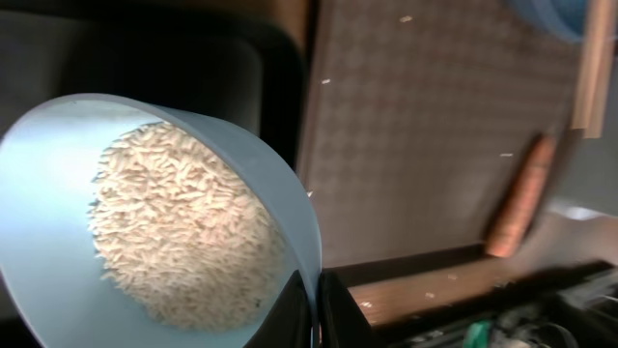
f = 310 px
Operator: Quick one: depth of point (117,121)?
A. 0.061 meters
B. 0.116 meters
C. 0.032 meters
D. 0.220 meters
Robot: B. 0.116 meters
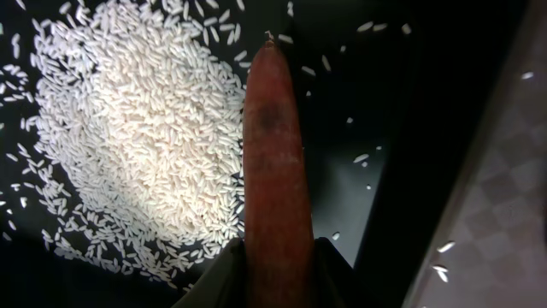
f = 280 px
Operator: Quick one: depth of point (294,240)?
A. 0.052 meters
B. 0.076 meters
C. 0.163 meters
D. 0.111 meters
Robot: B. 0.076 meters
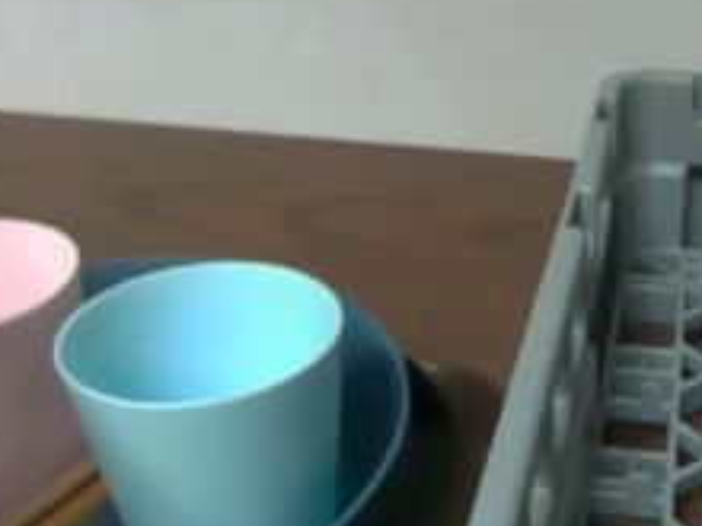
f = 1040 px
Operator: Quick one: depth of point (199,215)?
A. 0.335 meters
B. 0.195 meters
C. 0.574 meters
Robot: C. 0.574 meters
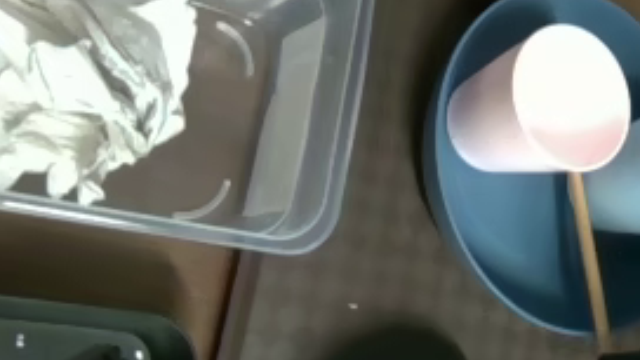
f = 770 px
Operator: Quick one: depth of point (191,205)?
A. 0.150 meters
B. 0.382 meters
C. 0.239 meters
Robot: B. 0.382 meters
